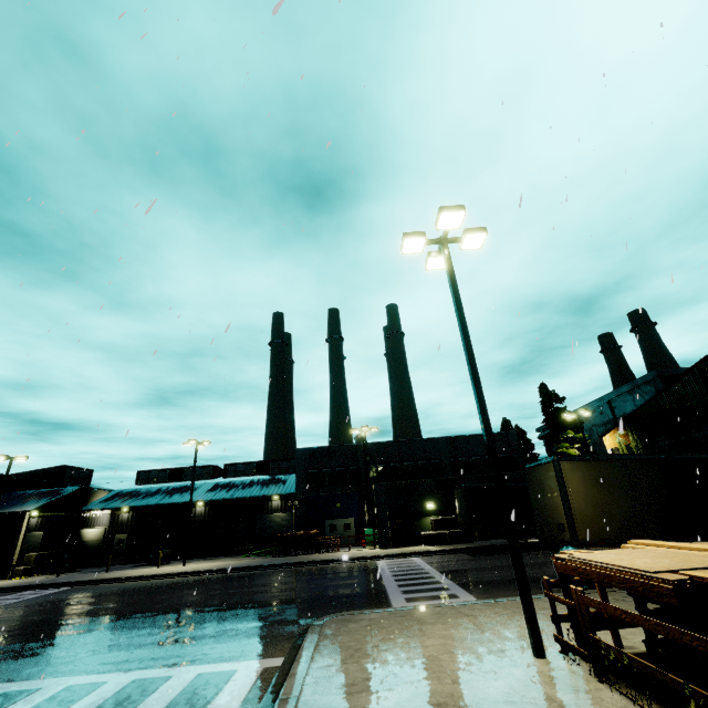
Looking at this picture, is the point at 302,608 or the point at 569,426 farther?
the point at 569,426

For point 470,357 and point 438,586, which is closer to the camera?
point 470,357

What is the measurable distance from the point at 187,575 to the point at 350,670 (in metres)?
22.5

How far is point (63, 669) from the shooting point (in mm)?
8617

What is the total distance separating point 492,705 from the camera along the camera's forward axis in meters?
5.04

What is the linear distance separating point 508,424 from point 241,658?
197 ft

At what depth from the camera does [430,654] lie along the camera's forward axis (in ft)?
22.9

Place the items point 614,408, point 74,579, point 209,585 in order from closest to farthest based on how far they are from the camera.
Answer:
point 209,585, point 74,579, point 614,408

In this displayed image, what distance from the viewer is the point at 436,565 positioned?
19734 mm

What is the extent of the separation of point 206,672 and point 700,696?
8670 millimetres

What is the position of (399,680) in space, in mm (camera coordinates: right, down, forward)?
(778, 5537, 5996)

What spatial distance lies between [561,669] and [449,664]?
1847mm

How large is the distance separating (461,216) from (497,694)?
980 cm

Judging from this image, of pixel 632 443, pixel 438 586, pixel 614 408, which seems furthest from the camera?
pixel 614 408

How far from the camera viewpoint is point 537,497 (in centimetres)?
1380

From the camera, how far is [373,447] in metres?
39.7

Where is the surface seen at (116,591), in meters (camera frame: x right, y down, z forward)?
(-13.56, 13.56, 20.23)

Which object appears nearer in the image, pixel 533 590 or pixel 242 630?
pixel 242 630

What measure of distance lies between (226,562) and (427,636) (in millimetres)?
25886

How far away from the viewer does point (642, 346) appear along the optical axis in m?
52.7

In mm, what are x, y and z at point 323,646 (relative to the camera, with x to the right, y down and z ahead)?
(-679, 6535, 7906)

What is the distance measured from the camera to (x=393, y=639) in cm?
795

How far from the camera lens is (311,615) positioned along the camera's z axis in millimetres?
11633
